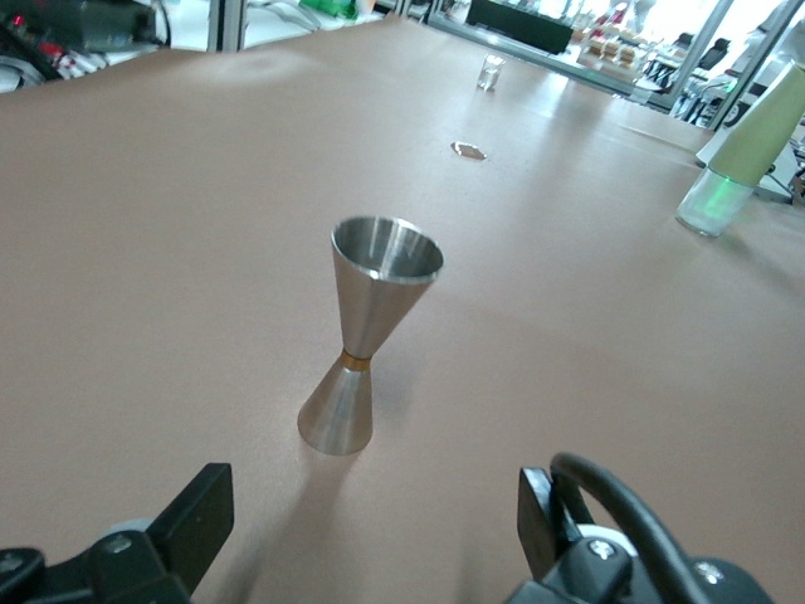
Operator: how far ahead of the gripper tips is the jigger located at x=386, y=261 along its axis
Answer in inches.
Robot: 2.4 inches in the pointing direction.
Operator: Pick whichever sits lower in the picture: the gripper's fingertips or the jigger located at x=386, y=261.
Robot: The gripper's fingertips are lower in the picture.
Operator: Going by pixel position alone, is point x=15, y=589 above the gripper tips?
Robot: No.
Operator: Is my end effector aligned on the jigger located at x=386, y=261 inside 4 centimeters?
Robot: no
